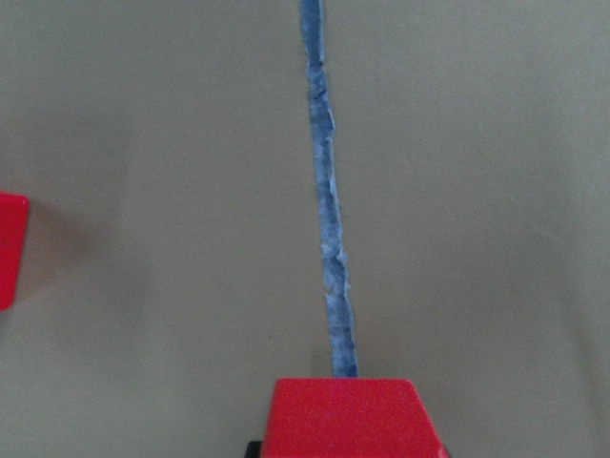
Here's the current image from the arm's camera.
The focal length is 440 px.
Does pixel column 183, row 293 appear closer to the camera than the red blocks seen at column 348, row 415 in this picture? no
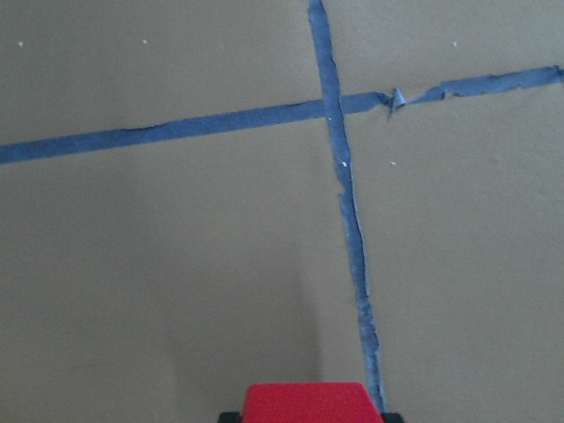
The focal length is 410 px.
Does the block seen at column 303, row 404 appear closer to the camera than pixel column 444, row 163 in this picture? yes
